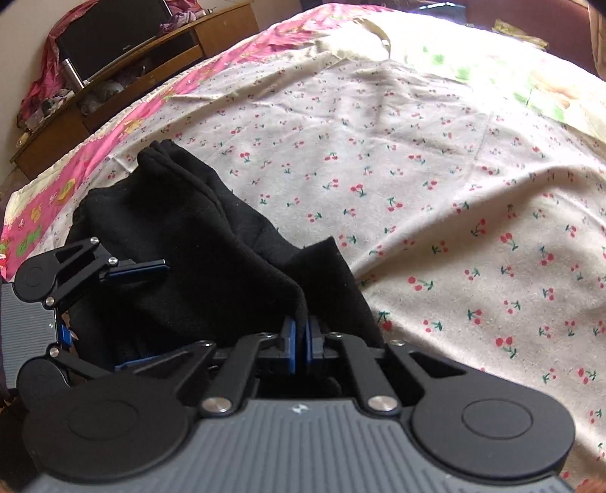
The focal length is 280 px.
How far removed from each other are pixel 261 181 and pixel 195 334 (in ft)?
0.58

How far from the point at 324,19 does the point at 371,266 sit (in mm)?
1021

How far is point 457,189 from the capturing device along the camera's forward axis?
21.0cm

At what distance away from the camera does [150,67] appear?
0.97 m

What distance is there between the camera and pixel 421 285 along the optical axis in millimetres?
186

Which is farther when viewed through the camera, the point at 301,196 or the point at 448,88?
the point at 448,88

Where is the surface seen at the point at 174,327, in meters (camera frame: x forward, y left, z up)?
(0.185, 0.089, -0.051)

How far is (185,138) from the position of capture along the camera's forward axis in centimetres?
38.3

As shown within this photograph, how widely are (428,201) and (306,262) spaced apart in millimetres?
127

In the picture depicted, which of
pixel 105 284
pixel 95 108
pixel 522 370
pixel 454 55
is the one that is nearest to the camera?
pixel 522 370

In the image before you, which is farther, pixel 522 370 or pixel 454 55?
pixel 454 55

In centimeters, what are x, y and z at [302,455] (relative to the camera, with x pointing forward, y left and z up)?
(4.1, -0.1, -3.5)

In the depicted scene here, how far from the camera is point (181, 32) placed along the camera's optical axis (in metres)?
0.90

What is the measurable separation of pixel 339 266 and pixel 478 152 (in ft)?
0.67

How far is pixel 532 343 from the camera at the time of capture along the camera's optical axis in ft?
0.45

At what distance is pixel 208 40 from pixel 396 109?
1209mm

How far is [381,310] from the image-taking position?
179 mm

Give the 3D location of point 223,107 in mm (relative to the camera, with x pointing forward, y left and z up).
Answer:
(397, 120, 236)

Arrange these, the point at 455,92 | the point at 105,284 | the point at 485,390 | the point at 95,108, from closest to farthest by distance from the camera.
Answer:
the point at 485,390
the point at 105,284
the point at 455,92
the point at 95,108

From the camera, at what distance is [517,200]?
7.40 inches

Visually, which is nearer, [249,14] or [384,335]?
[384,335]

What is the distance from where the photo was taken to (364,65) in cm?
39.1

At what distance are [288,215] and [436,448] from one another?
23.1 centimetres
